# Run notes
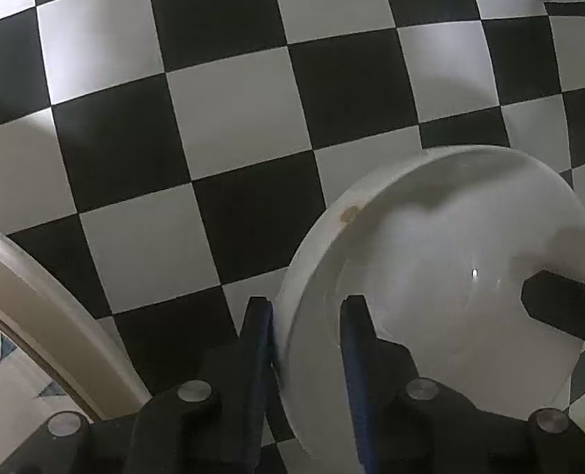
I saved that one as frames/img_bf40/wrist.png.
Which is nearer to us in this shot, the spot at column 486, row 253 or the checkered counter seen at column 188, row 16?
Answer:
the checkered counter seen at column 188, row 16
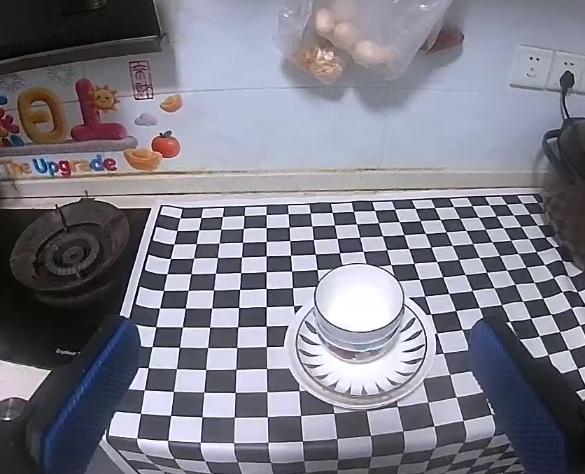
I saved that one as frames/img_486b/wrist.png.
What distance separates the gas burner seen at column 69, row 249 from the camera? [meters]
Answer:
0.721 m
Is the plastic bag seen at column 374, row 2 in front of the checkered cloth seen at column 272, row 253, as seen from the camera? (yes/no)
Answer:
yes
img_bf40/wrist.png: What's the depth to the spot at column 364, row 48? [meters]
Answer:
0.142 m
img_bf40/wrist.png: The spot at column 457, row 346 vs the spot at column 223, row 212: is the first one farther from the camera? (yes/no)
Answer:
yes
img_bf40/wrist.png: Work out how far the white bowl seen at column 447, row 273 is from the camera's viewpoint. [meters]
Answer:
0.161 m
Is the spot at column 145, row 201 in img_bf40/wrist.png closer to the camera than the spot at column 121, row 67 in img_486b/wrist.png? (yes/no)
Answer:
yes
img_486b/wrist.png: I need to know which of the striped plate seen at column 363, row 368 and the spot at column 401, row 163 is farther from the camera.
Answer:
the spot at column 401, row 163
